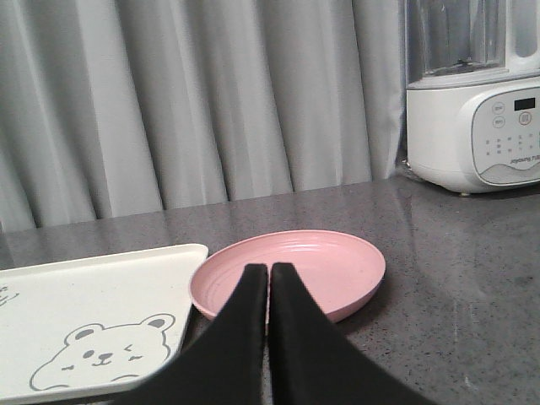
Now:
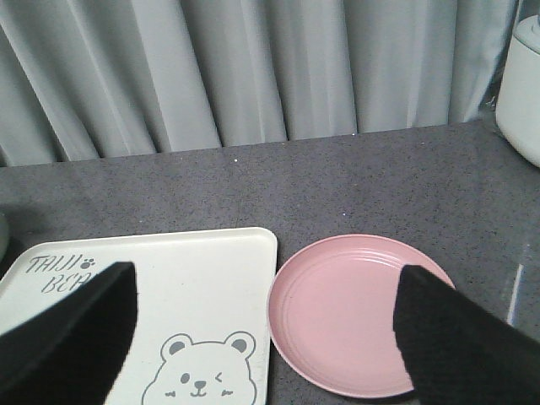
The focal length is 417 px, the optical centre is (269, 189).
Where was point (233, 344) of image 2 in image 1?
[149, 323]
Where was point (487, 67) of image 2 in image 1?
[395, 126]
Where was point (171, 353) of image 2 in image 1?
[77, 338]
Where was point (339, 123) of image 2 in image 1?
[276, 184]
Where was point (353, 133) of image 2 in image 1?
[290, 192]
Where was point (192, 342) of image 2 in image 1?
[103, 328]
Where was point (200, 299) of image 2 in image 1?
[119, 299]
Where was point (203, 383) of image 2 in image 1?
[109, 354]
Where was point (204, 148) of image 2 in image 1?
[146, 212]
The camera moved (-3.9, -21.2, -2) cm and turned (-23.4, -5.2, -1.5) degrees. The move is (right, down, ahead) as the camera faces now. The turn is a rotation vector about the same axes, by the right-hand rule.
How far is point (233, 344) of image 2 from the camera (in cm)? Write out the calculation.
In image 1: (149, 323)
Lens distortion: small
Corrected for the turn = (149, 323) rotated by (23.4, 5.2, 1.5) degrees = (193, 145)
Shift in y = 145 − 344 = -199 px
Pixels from centre = 145 − 189 = -44 px
Depth = (focal length × move down − pixels from centre × move ahead) ÷ shift = (417 × (-21.2) − (-44) × (-2)) ÷ (-199) = (-8840.4 − 88) ÷ (-199) = -8928.4 ÷ (-199) = 44.9 cm
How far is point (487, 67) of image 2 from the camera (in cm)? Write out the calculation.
In image 1: (395, 126)
Lens distortion: small
Corrected for the turn = (395, 126) rotated by (23.4, 5.2, 1.5) degrees = (468, -73)
Shift in y = -73 − 67 = -140 px
Pixels from centre = -73 − 189 = -262 px
Depth = (focal length × move down − pixels from centre × move ahead) ÷ shift = (417 × (-21.2) − (-262) × (-2)) ÷ (-140) = (-8840.4 − 524) ÷ (-140) = -9364.4 ÷ (-140) = 66.9 cm
